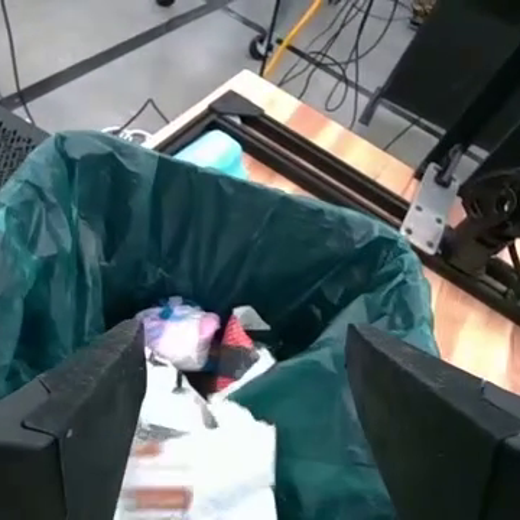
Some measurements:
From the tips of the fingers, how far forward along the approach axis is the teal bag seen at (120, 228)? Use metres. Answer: approx. 0.129 m
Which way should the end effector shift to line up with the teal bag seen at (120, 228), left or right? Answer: left
